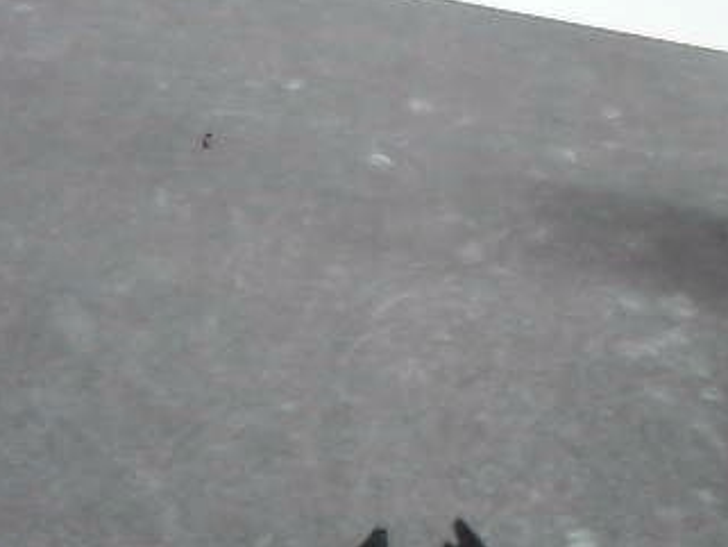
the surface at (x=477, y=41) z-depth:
648 mm.
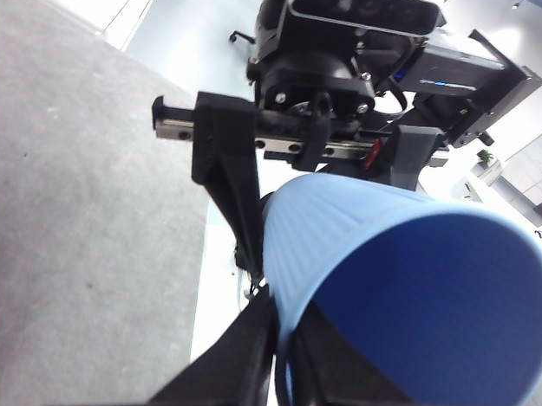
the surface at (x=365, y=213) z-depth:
96 mm.
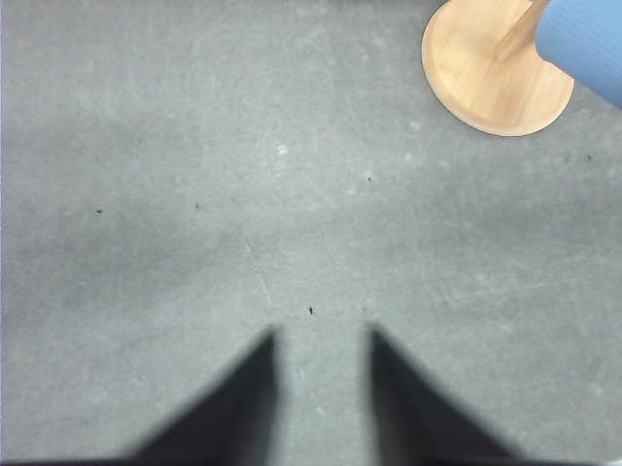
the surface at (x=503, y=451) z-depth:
70 mm.
